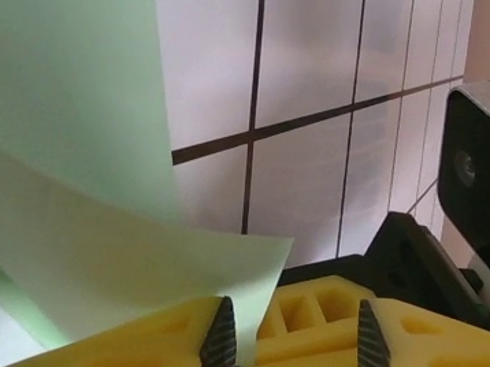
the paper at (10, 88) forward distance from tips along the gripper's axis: 1.6 centimetres
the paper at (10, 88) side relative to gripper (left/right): left
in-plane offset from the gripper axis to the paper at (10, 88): left by 4.9 centimetres, up by 3.7 centimetres
